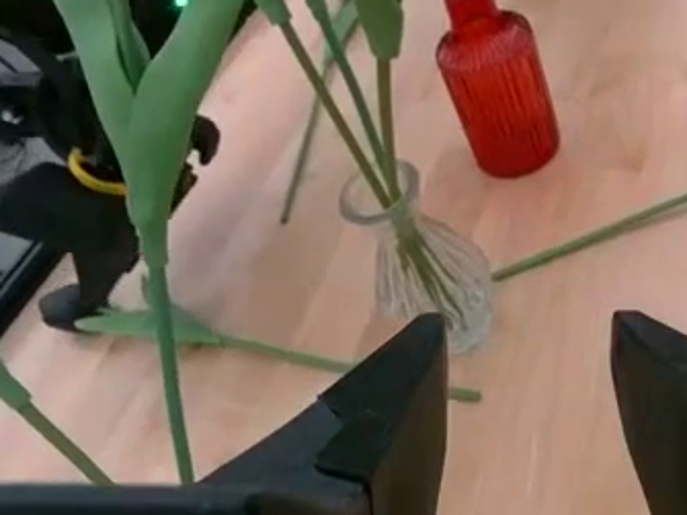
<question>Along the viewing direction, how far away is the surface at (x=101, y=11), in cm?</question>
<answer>roughly 18.8 cm</answer>
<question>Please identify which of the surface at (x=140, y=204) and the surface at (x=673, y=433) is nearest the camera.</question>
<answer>the surface at (x=673, y=433)</answer>
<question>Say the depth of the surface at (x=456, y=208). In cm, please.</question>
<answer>roughly 42.6 cm</answer>
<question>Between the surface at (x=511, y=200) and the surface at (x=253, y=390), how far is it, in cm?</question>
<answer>roughly 19.4 cm</answer>
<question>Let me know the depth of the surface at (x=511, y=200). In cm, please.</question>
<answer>roughly 40.8 cm</answer>
